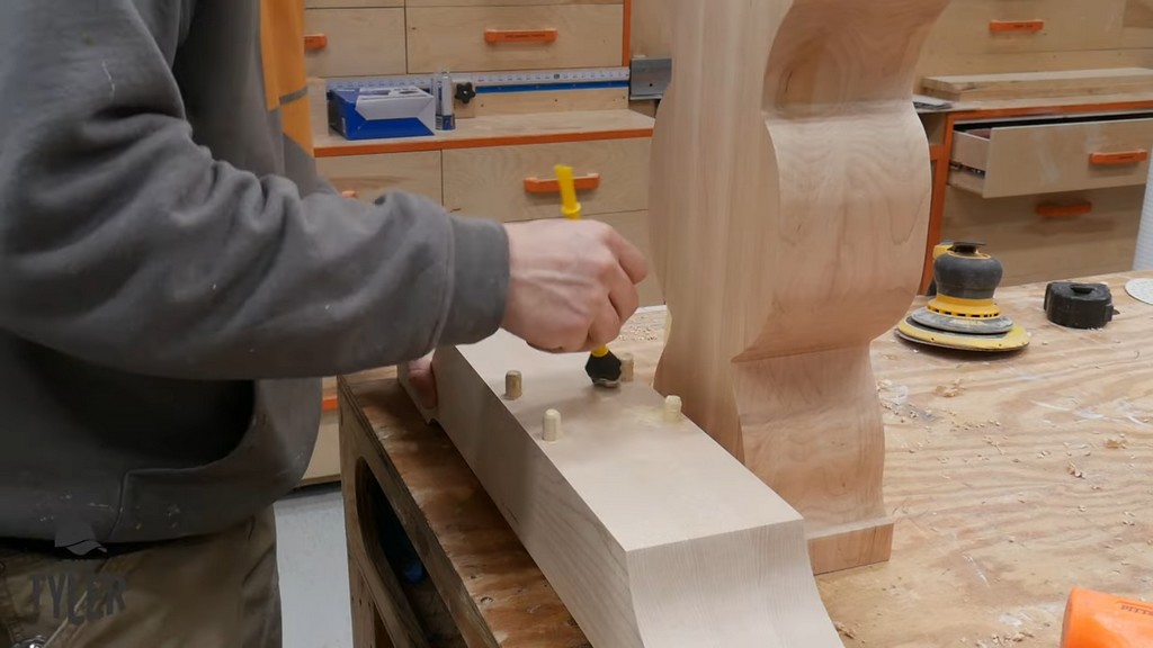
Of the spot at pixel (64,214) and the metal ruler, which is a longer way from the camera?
The metal ruler.
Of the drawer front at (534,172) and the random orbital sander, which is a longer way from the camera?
The drawer front.
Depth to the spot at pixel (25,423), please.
Around 5.1 ft.
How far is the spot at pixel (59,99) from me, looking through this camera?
Around 4.7 ft.
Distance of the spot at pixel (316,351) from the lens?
Around 4.9 ft.
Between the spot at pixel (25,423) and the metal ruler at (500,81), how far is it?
Around 5.5 ft.
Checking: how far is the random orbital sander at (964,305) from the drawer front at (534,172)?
Around 3.6 ft.
